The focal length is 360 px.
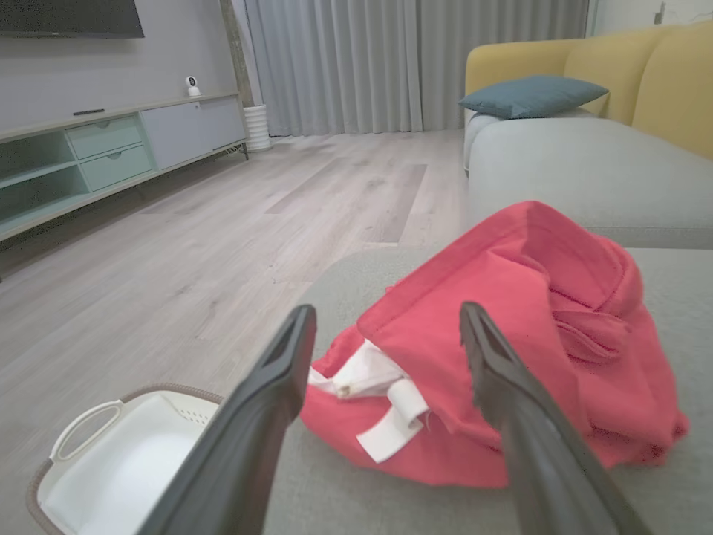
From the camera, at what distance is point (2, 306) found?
1277 millimetres

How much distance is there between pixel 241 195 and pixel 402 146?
1455mm

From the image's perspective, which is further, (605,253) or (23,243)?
(23,243)

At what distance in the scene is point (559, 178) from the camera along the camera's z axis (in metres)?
0.696

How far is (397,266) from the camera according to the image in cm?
45.1

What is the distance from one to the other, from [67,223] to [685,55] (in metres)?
2.748

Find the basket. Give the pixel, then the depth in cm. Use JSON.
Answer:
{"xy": [80, 438], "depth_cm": 57.0}

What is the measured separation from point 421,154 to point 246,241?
5.391 ft

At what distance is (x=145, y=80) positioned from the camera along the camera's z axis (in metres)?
2.482

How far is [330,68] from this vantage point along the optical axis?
356.4 centimetres

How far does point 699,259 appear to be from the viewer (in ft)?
1.206

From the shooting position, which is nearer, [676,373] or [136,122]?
[676,373]

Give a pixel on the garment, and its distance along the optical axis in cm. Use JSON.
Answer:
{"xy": [535, 327], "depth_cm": 16.4}

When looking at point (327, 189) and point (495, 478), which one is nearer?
point (495, 478)

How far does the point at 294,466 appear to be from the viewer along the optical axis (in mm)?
234

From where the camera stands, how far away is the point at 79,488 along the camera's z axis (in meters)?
0.518

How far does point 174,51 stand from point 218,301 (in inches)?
95.90

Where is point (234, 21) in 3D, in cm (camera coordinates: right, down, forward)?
(-96.8, -196.3, 299.3)

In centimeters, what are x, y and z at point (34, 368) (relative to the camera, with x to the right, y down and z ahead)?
(-83.7, 26.2, 96.2)
